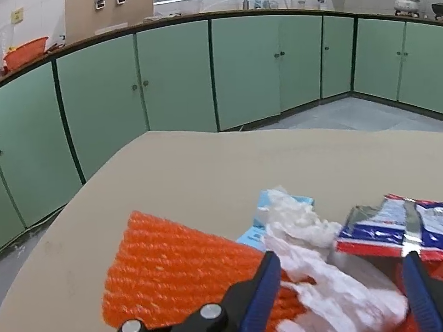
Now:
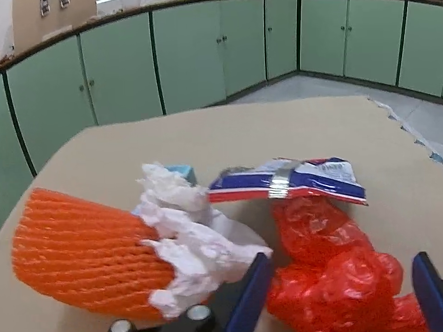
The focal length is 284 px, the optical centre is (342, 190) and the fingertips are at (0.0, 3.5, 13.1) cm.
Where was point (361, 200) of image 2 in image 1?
out of view
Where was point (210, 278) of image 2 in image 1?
out of view
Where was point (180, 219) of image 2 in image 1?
[317, 263]
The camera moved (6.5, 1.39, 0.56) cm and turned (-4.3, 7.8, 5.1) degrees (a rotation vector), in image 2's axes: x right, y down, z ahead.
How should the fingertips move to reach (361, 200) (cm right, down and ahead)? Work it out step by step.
Same point in image 1: out of view, so can't triangulate
Depth ≈ 15.7 cm
Right of the camera = (x - centre x) · depth / focal length = (361 - 342) · 15.7 / 284 = 1.1 cm
Down from the camera = (y - centre y) · depth / focal length = (200 - 190) · 15.7 / 284 = 0.6 cm
From the fingertips = (right, down, depth) - fingertips = (1.1, 0.6, 15.7) - (0.0, 3.5, 13.1) = (1.1, -2.9, 2.6) cm
Between the fingers? no
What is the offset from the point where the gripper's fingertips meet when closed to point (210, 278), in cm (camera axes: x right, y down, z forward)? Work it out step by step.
Same point in image 1: out of view, so can't triangulate
Depth ≈ 11.5 cm
Right of the camera ≈ -6.0 cm
Down from the camera ≈ 4.1 cm
From the fingertips = (right, down, depth) - fingertips = (-6.0, 4.1, 11.5) - (0.0, 3.5, 13.1) = (-6.0, 0.6, -1.6) cm
Between the fingers? no
